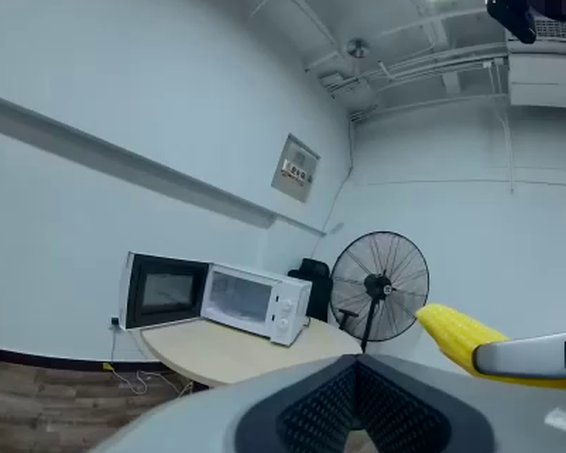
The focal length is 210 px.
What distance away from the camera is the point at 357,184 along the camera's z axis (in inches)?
93.29

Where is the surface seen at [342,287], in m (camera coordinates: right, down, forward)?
(0.438, 0.463, 1.533)

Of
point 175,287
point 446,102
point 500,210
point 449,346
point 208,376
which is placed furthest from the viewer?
point 446,102

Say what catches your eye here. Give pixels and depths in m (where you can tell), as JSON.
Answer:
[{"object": "white microwave", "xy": [246, 304], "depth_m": 1.153}, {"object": "yellow corn", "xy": [456, 332], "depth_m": 0.124}, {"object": "small sign", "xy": [301, 165], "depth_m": 2.202}, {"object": "cable", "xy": [124, 377]}]

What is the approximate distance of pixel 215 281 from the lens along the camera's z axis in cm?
100.0

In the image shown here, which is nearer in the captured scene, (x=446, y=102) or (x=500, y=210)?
(x=500, y=210)

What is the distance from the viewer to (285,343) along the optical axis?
0.773 metres

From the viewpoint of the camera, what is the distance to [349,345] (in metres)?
0.898

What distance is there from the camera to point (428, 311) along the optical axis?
160 mm

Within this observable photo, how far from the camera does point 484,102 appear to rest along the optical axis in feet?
4.715

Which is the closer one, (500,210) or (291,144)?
(500,210)

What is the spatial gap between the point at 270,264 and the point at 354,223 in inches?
38.89

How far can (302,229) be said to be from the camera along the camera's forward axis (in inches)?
88.90

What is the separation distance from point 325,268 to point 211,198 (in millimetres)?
1294

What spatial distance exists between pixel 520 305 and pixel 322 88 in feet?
9.358

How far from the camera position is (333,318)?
2069 mm

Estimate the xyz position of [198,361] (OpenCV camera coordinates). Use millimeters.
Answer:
(-265, 375, 556)

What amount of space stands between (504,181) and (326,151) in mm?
1824
